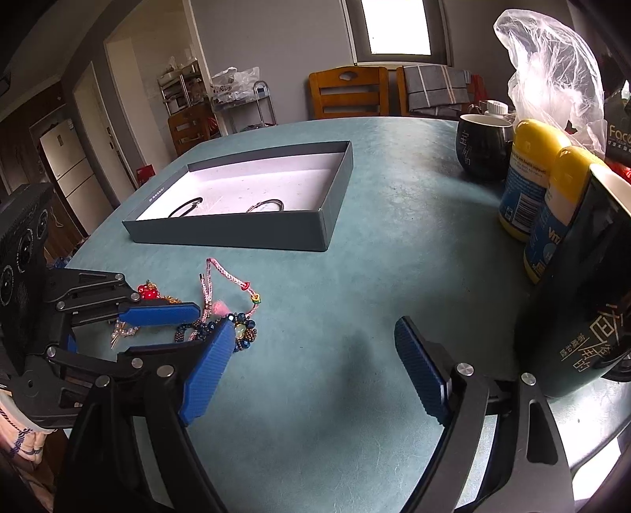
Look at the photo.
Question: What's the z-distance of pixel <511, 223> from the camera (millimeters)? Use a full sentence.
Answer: Pixel <511, 223> lies at roughly 165 mm from the camera.

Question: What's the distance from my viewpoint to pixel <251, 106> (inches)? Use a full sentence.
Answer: The distance between the lens and pixel <251, 106> is 50 in.

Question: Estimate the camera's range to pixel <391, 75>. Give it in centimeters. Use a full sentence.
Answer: Pixel <391, 75> has a depth from the camera of 89 cm.

